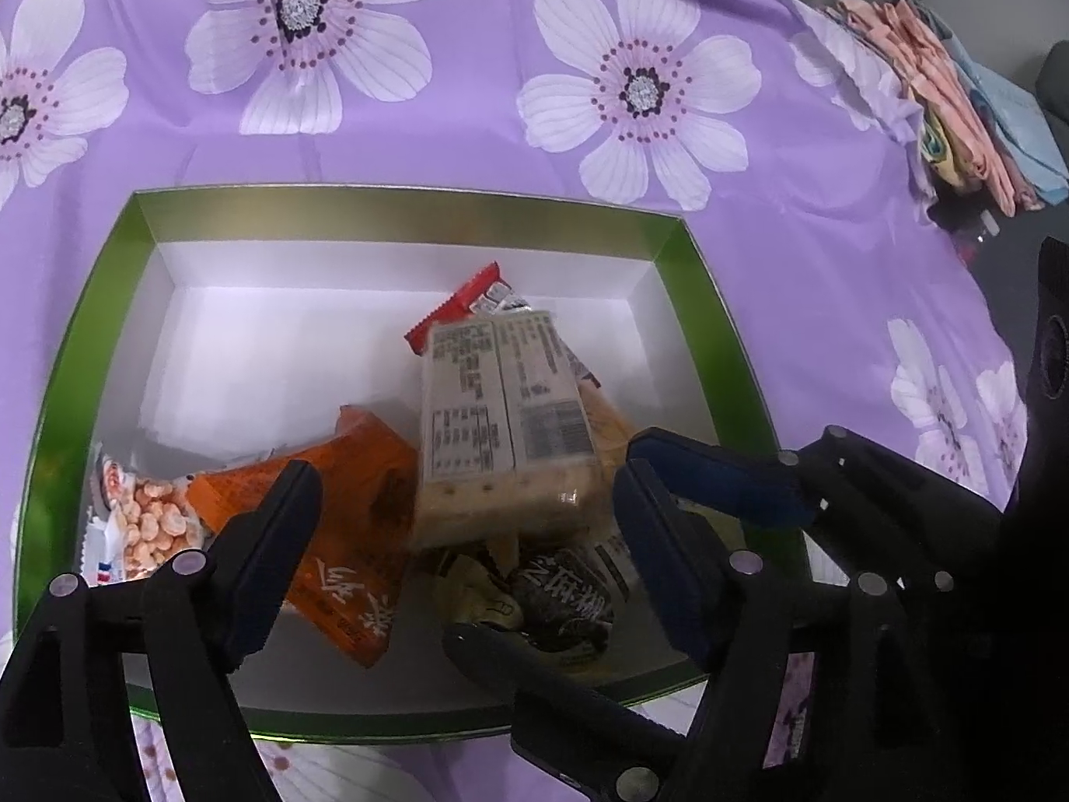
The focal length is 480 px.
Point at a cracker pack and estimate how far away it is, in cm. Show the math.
Pixel: (505, 422)
Edge pixels: (421, 436), (586, 413)
Span in pixels = √((586 − 421)² + (436 − 413)²) = 167 px
Real span ≈ 5.3 cm
Depth = focal length × real span ÷ span in pixels = 480 × 5.3 ÷ 167 = 15.2 cm
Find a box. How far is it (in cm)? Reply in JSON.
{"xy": [396, 214], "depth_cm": 20.7}
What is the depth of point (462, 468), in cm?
13.8
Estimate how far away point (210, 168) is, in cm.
29.1
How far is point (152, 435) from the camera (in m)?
0.183
